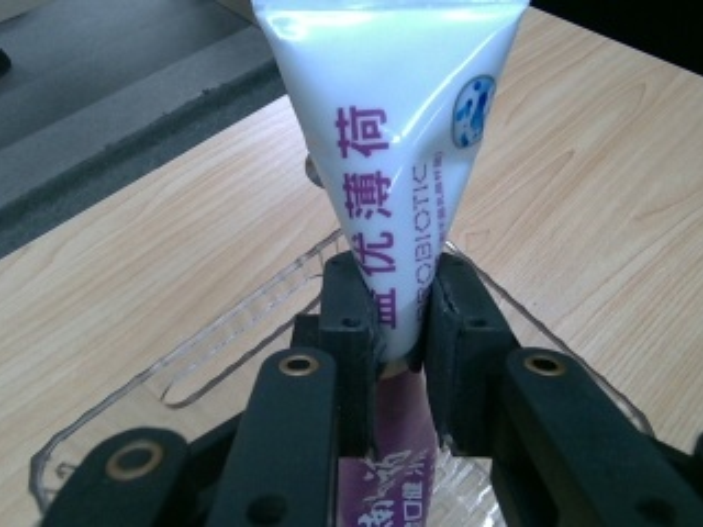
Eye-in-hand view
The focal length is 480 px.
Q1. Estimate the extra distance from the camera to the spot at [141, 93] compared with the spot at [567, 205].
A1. 1062 millimetres

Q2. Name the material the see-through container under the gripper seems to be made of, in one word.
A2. Plastic

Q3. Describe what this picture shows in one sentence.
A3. A black robotic gripper holds a white tube with purple Chinese lettering above a clear plastic container on a light wood-grain surface, with something purple with white lettering just below the tube.

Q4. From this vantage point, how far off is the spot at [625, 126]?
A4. 322 millimetres

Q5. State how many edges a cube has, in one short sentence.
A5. A cube has 12 edges.

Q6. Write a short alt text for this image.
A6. A black gripper grasping a white tube with purple lettering over a clear plastic tray.

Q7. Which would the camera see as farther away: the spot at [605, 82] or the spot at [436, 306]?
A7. The spot at [605, 82]

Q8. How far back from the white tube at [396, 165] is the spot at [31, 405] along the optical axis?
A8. 147 millimetres

